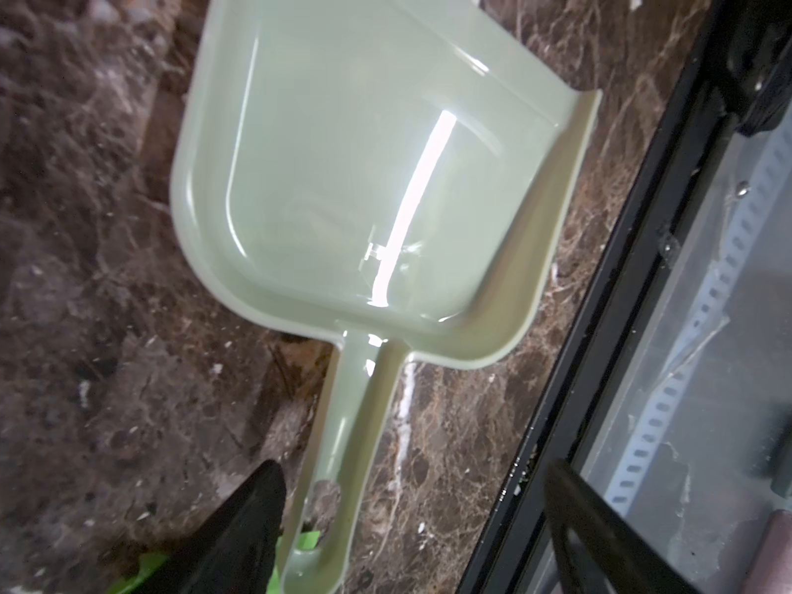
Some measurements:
Input: Give the two-axis move, ignoring depth, that centers the gripper on the pale green dustpan at (379,124).
Output: 9 millimetres left / 83 millimetres up.
